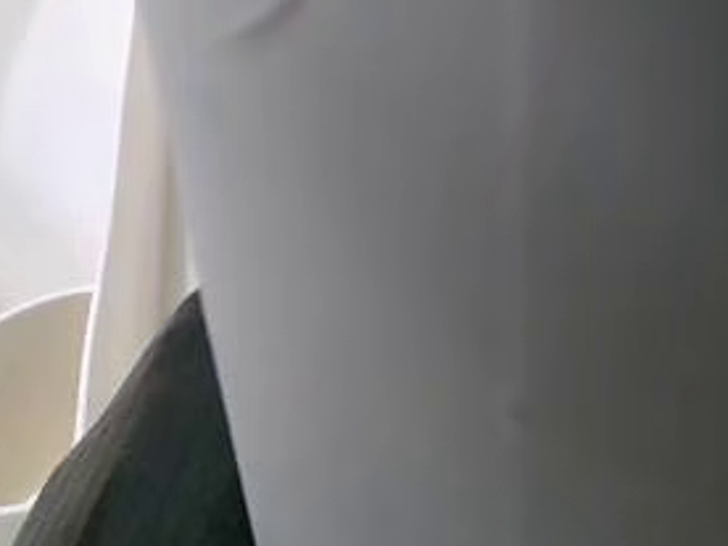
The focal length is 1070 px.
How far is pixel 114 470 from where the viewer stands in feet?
0.216

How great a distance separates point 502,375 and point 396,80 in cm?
1.7

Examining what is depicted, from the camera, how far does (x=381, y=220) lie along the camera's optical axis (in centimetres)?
5.5

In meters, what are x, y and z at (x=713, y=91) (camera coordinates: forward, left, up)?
(0.047, -0.016, 0.008)

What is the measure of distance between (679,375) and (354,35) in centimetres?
2.4

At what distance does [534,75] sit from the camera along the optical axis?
0.156 ft

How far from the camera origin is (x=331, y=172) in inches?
2.18

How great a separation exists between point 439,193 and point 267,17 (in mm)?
12

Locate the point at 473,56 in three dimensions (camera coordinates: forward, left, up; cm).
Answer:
(4.8, -0.5, 1.0)

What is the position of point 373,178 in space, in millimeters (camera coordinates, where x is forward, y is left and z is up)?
(54, 0, 5)

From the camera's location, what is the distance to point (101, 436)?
0.070m

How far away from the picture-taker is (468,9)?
0.047 metres

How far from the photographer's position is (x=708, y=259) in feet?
0.168

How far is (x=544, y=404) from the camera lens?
57 mm

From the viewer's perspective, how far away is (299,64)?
0.174ft
